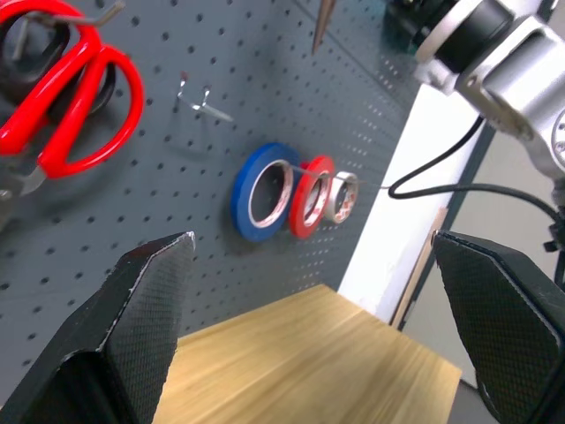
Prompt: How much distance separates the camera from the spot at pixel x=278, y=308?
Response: 56 cm.

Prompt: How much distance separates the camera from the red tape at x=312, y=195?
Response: 47 cm.

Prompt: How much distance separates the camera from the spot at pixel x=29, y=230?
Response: 22 cm.

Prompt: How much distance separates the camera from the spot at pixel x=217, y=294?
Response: 43 cm.

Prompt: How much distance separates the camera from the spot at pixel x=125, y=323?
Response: 6 cm.

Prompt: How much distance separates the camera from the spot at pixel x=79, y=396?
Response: 6 cm.

